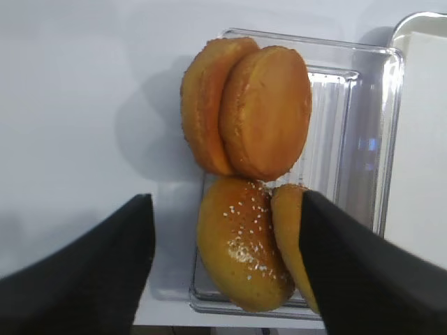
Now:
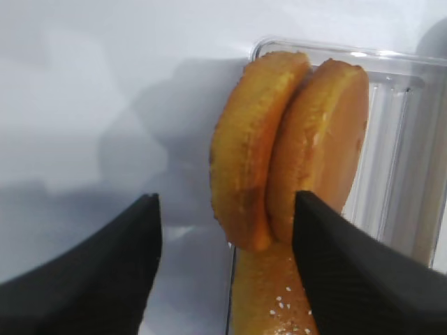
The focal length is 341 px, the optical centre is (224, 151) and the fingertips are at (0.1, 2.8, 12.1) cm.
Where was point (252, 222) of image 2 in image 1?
[207, 135]
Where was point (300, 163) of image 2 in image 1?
[238, 95]
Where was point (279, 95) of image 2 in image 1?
[227, 55]
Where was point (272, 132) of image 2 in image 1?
[222, 78]
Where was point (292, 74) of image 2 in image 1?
[239, 46]
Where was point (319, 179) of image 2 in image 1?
[255, 112]
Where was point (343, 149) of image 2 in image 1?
[283, 103]
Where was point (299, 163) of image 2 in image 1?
[238, 96]
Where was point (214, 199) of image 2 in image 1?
[183, 121]
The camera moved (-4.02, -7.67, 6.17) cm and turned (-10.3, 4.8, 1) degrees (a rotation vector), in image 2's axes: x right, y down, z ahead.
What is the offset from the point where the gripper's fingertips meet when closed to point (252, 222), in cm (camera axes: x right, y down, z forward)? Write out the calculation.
In image 1: (207, 135)
Lens distortion: small
Without the rotation = (207, 135) rotated by (10.3, -4.8, -1) degrees = (176, 73)
Disparity in y = 73 - 222 = -149 px
Pixels from centre = 73 - 151 = -78 px
Depth = (focal length · move down - pixels from centre · move ahead) / disparity = (341 · (-7.67) - (-78) · 6.17) / (-149) = (-2615.47 - (-481.26)) / (-149) = -2134.21 / (-149) = 14.3 cm
Right of the camera = (x - centre x) · depth / focal length = (252 - 224) · 14.3 / 341 = 1.2 cm
Down from the camera = (y - centre y) · depth / focal length = (222 - 151) · 14.3 / 341 = 3.0 cm
Offset = (right, down, depth) - fingertips = (1.2, 3.0, 14.3) - (0.1, 2.8, 12.1) = (1.1, 0.2, 2.2) cm
Is that point where the fingertips would close? no
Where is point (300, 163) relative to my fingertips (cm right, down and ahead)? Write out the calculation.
In image 1: (238, 95)
Lens distortion: small
Without the rotation = (238, 95) rotated by (10.3, -4.8, -1) degrees = (208, 29)
Disparity in y = 29 - 163 = -134 px
Pixels from centre = 29 - 151 = -122 px
Depth = (focal length · move down - pixels from centre · move ahead) / disparity = (341 · (-7.67) - (-122) · 6.17) / (-134) = (-2615.47 - (-752.74)) / (-134) = -1862.73 / (-134) = 13.9 cm
Right of the camera = (x - centre x) · depth / focal length = (300 - 224) · 13.9 / 341 = 3.1 cm
Down from the camera = (y - centre y) · depth / focal length = (163 - 151) · 13.9 / 341 = 0.5 cm
Offset = (right, down, depth) - fingertips = (3.1, 0.5, 13.9) - (0.1, 2.8, 12.1) = (3.0, -2.3, 1.8) cm
Is that point where the fingertips would close? no
